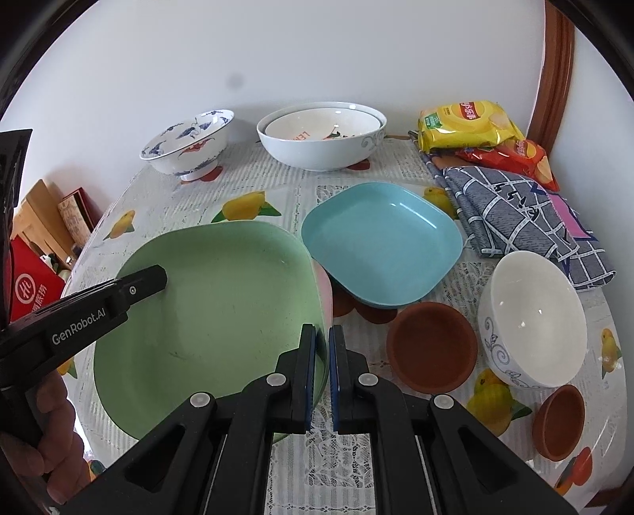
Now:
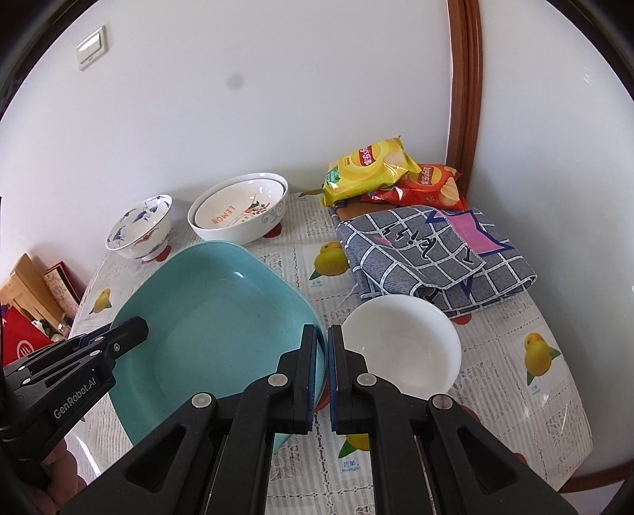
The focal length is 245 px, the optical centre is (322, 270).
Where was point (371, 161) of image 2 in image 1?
[475, 116]
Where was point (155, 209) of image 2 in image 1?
[207, 125]
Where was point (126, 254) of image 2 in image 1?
[165, 167]
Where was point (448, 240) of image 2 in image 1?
[549, 215]
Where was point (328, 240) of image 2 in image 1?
[427, 185]
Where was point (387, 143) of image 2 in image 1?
[490, 104]
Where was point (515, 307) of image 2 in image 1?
[595, 299]
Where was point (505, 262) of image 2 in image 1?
[594, 251]
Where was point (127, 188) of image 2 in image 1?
[176, 101]
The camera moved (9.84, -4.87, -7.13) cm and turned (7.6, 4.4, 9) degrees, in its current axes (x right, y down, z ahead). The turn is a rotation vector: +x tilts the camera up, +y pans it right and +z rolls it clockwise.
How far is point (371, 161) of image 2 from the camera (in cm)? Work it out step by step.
In image 1: (475, 116)
Lens distortion: too large to triangulate
Depth ~ 39.9 cm
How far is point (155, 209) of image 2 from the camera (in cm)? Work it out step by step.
In image 1: (207, 125)
Lens distortion: too large to triangulate
Depth ~ 46.5 cm
